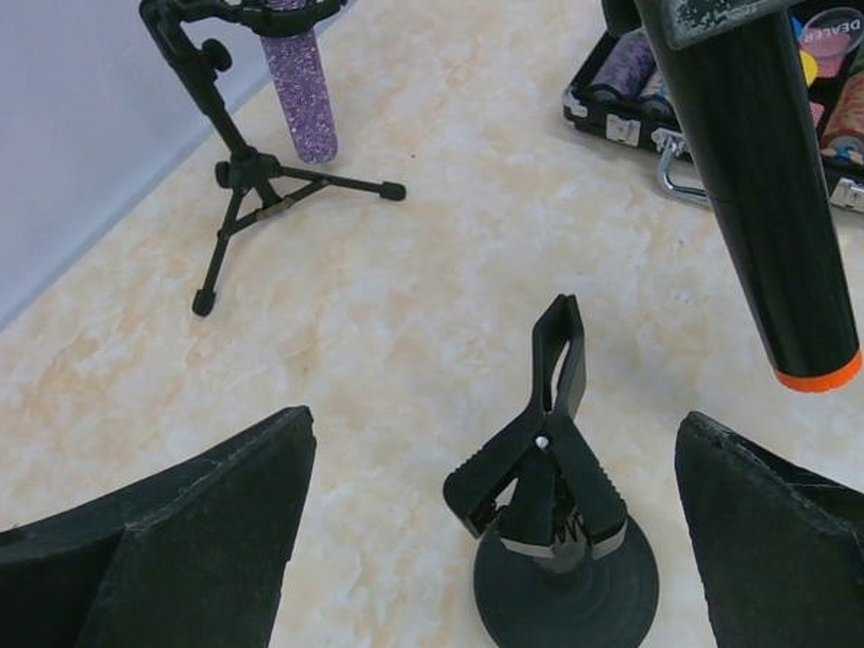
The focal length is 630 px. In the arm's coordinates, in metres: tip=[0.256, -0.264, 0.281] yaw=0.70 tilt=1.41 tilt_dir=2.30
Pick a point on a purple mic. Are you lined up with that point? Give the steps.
Purple mic: pixel (291, 54)
Spot straight below the gripper: (506, 475)
Error right in the image ≈ -0.161 m
Error up in the image ≈ 0.347 m
Image right, in the arm's axes = (cos(yaw), sin(yaw)) = (cos(0.70), sin(0.70)) = (0.765, 0.644)
Image up, in the arm's axes = (-sin(yaw), cos(yaw)) = (-0.644, 0.765)
Move = error right * image right + error up * image up = -0.161 * (0.765, 0.644) + 0.347 * (-0.644, 0.765) = (-0.347, 0.162) m
Target = tip + move = (0.256, -0.264) + (-0.347, 0.162) = (-0.091, -0.102) m
Length of the move = sqrt((-0.347)^2 + 0.162^2) = 0.383 m
Lined up (within 0.02 m)? 0.383 >= 0.02, so no
